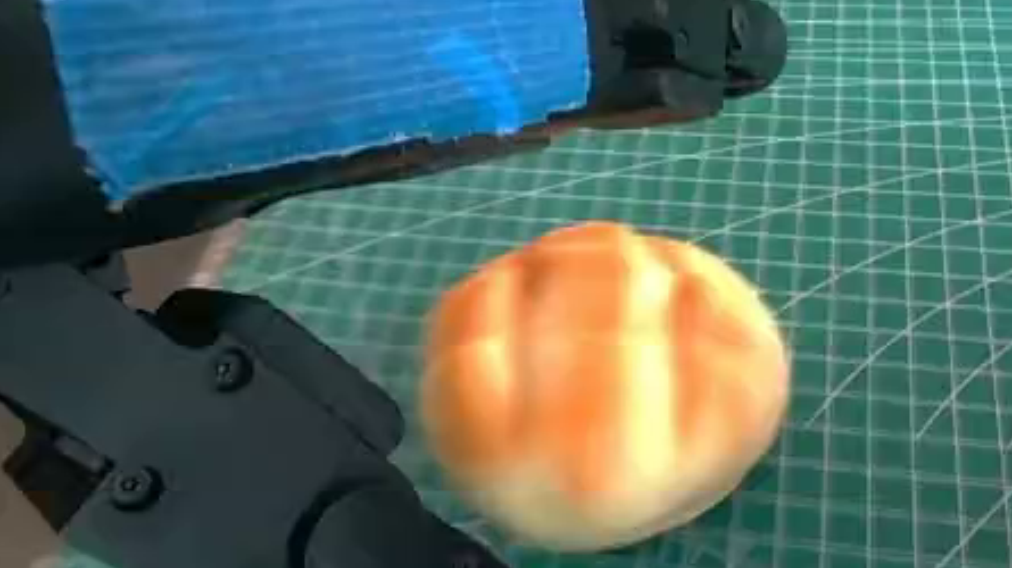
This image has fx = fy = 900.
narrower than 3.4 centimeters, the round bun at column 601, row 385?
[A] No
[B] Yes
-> A
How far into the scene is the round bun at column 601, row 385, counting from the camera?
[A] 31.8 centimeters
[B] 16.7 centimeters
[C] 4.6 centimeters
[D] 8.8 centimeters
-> B
